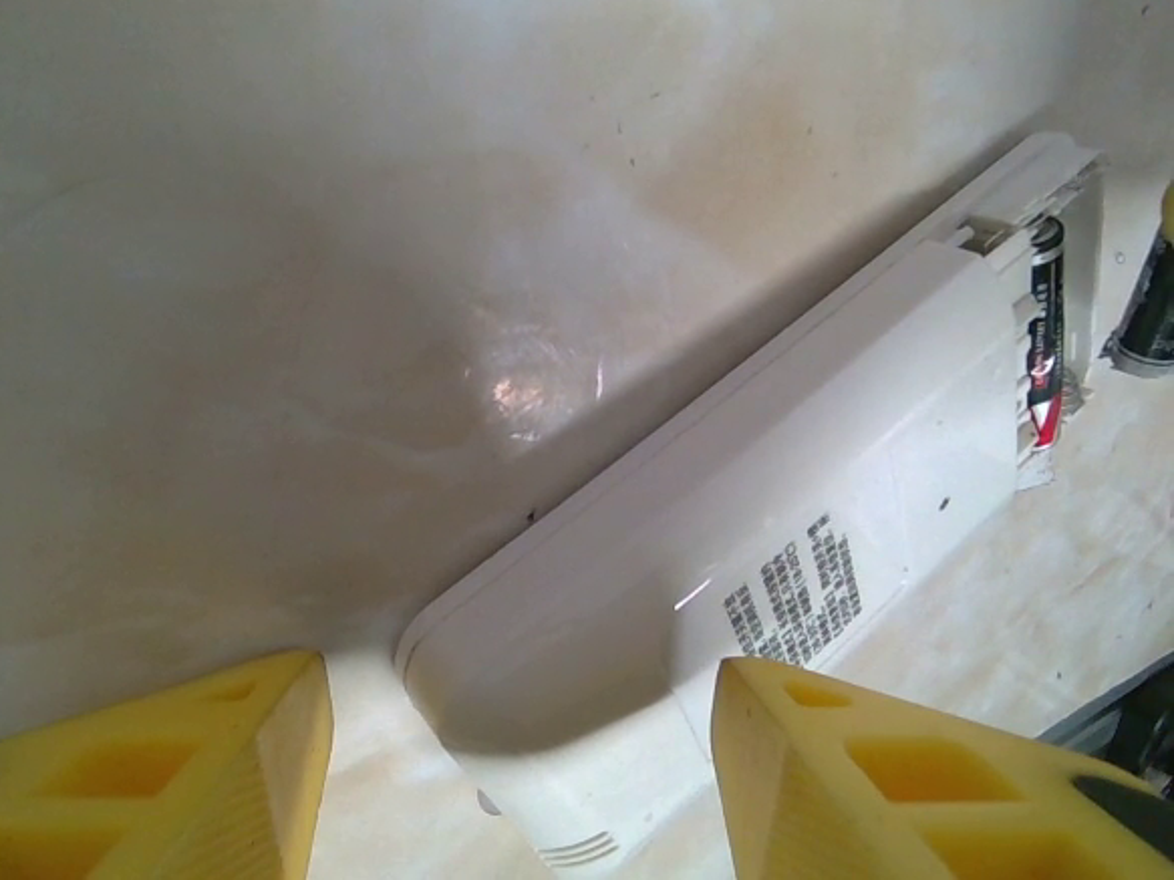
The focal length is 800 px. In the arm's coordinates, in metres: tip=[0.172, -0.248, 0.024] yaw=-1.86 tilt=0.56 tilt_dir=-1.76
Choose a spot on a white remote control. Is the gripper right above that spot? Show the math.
White remote control: at (691, 580)
Spot straight below the gripper: (523, 692)
Gap right in the picture ~ 0.020 m
Gap up in the picture ~ 0.013 m
Picture right, in the arm's axes = (cos(yaw), sin(yaw)) = (cos(-1.86), sin(-1.86)) = (-0.285, -0.958)
Picture up, in the arm's axes = (-sin(yaw), cos(yaw)) = (0.958, -0.285)
Move = gap right * picture right + gap up * picture up = 0.020 * (-0.285, -0.958) + 0.013 * (0.958, -0.285) = (0.007, -0.023) m
New position = tip + move = (0.172, -0.248) + (0.007, -0.023) = (0.179, -0.271) m
Length of the move = sqrt(0.007**2 + (-0.023)**2) = 0.024 m
Lined up (within 0.02 m)? 0.024 >= 0.02, so no
